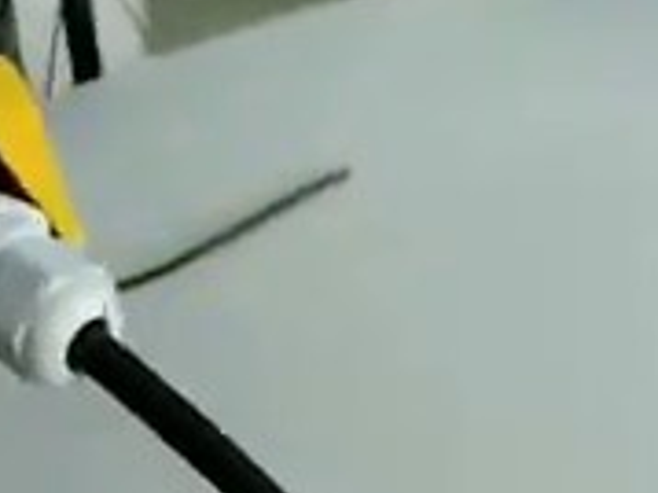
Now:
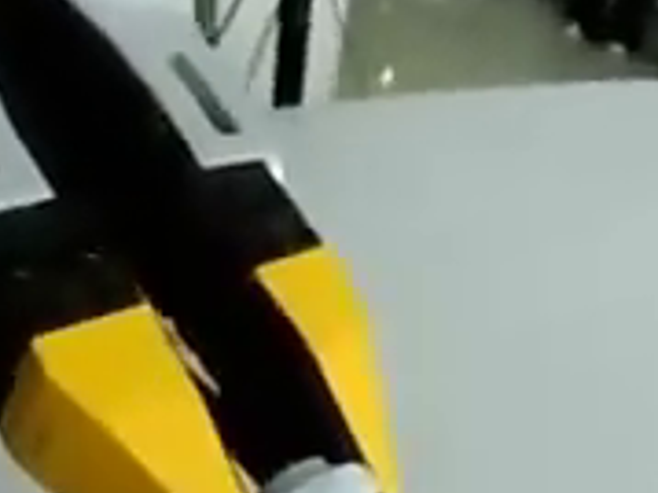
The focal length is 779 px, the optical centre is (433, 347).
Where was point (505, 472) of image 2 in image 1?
[335, 340]
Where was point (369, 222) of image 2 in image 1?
[171, 161]
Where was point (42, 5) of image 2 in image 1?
out of view
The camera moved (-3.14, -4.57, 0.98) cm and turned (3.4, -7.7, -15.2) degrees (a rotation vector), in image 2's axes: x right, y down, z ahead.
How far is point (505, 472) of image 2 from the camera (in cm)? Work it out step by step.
Match in image 1: (335, 340)
Lens distortion: small
Without the rotation = (335, 340) rotated by (-3.4, 7.7, 15.2) degrees = (438, 374)
Parallax in y = 374 − 472 = -98 px
Pixels from centre = 374 − 347 = 27 px
Depth = (focal length × move down − pixels from centre × move ahead) ÷ parallax = (779 × (-4.57) − 27 × 0.98) ÷ (-98) = (-3560.03 − 26.46) ÷ (-98) = -3586.49 ÷ (-98) = 36.6 cm
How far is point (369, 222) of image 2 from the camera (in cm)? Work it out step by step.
Match in image 1: (171, 161)
Lens distortion: too large to triangulate
Depth ≈ 50.6 cm
